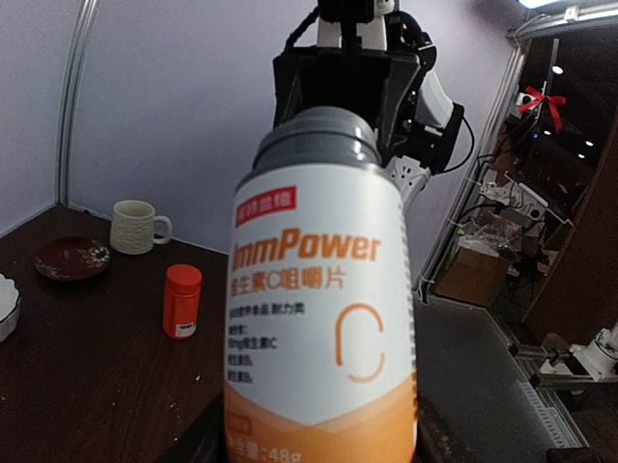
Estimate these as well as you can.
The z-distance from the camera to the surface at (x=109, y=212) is 74.0 centimetres.
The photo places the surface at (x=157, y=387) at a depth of 36.3 centimetres.
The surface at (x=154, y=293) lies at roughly 52.5 centimetres from the camera.
